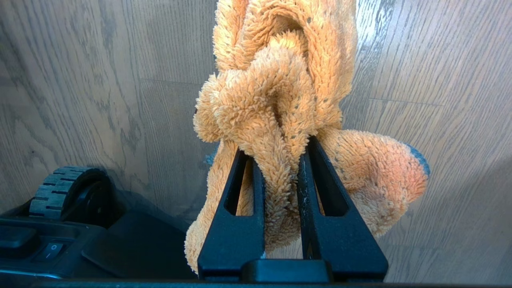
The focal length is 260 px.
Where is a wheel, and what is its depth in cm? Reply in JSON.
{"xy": [63, 187], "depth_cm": 40.6}
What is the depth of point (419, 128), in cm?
45.0
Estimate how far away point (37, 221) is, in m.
0.351
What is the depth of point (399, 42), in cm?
39.4
